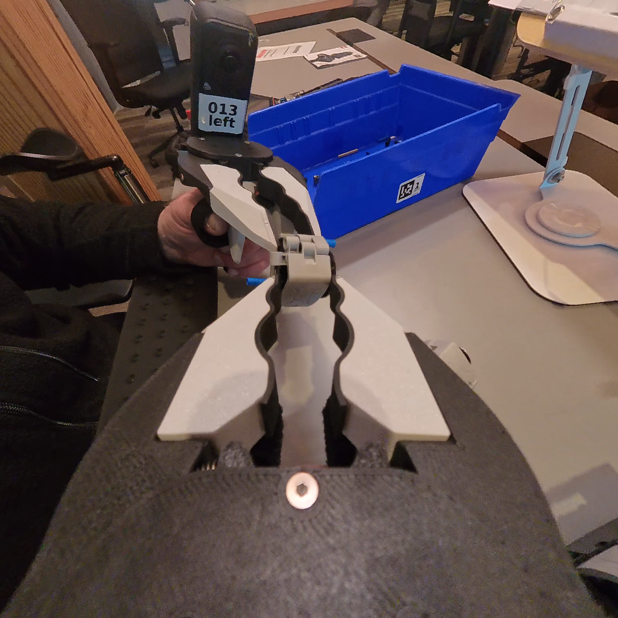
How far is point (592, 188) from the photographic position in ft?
1.179

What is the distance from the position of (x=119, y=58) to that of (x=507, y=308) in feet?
8.455

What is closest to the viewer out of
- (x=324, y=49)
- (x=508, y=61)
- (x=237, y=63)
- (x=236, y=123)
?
(x=237, y=63)

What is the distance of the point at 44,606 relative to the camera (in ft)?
0.131

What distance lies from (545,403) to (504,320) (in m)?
0.079

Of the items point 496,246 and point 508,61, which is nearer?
point 496,246

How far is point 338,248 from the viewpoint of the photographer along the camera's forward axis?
35.2cm

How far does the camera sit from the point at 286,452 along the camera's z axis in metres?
0.220

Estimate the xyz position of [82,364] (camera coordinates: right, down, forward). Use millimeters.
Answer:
(-217, 53, 255)

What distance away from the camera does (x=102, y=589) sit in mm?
39

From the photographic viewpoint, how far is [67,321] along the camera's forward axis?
0.942 ft

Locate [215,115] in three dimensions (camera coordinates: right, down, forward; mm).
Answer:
(-80, -164, 226)

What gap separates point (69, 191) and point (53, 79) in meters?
0.183

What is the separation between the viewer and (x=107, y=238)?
0.993 ft

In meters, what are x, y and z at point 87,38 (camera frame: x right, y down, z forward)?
(-1.317, -1.605, 1.557)

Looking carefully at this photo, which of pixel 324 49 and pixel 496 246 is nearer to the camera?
pixel 496 246

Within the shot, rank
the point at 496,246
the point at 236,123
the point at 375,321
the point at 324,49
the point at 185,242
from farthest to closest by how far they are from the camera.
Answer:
the point at 324,49 > the point at 496,246 > the point at 185,242 > the point at 236,123 > the point at 375,321

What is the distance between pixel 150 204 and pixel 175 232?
0.078 metres

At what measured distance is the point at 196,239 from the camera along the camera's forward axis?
0.867ft

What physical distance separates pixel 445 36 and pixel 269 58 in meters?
1.772

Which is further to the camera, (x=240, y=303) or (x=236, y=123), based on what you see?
(x=236, y=123)

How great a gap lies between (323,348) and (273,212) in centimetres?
13.6

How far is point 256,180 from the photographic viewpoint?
0.761 feet
